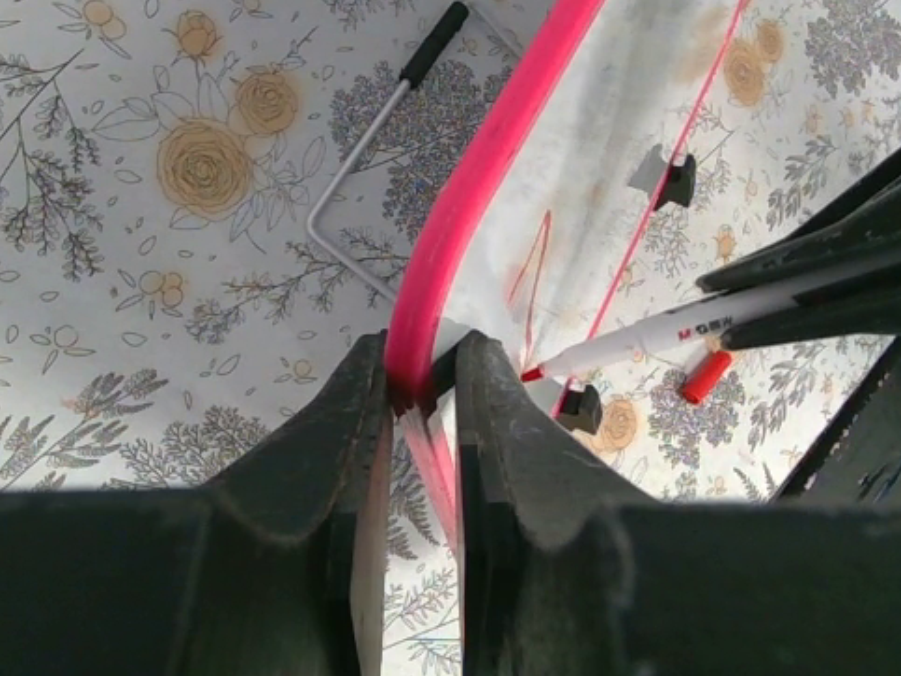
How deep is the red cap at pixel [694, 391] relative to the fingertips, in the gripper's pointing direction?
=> Still 6.2 inches.
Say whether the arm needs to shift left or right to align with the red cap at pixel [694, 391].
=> Hmm, right.
